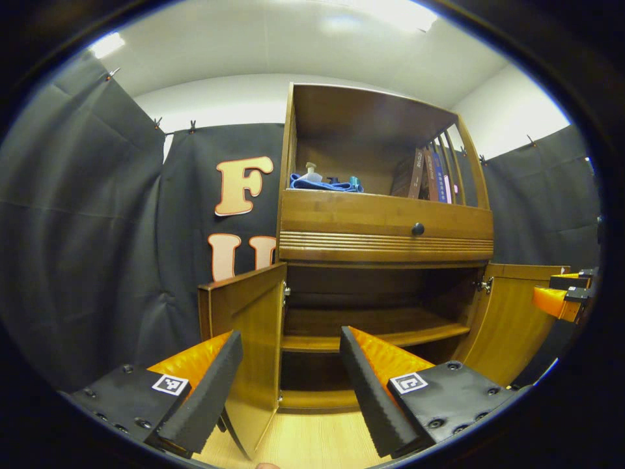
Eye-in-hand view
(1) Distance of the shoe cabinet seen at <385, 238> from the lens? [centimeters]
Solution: The depth is 39.3 centimeters.
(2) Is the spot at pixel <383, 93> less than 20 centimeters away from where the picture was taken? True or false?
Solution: false
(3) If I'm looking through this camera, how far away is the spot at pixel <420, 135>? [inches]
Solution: Looks like 26.1 inches.
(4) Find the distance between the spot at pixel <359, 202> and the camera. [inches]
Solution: Depth: 15.7 inches.
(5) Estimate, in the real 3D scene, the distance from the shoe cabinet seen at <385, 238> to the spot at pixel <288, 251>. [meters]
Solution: Best guess: 0.190 meters.
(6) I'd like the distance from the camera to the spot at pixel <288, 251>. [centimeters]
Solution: About 38.4 centimeters from the camera.
